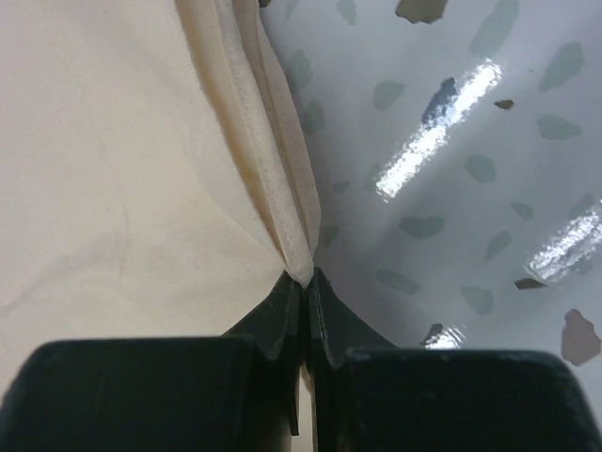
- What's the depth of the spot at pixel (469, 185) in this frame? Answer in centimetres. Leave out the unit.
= 14.4
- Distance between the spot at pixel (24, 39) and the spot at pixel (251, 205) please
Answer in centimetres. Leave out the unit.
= 14.0
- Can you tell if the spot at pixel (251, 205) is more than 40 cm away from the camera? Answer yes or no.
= No
